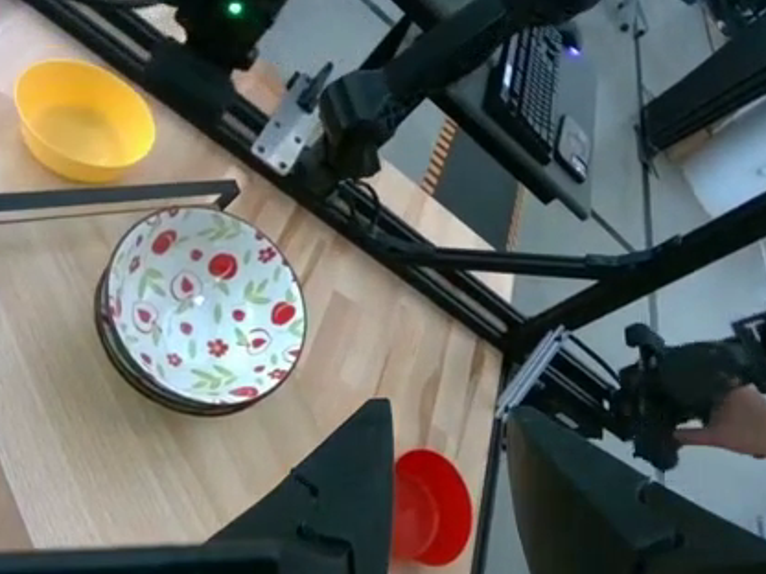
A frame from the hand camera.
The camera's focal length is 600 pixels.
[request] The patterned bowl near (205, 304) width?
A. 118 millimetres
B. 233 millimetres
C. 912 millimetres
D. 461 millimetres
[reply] A
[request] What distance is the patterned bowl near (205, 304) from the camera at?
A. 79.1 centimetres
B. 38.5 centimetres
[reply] B
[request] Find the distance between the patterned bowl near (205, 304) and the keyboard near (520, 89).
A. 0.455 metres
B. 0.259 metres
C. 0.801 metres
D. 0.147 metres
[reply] C
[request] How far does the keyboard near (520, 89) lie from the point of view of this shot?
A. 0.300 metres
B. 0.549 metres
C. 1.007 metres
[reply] C
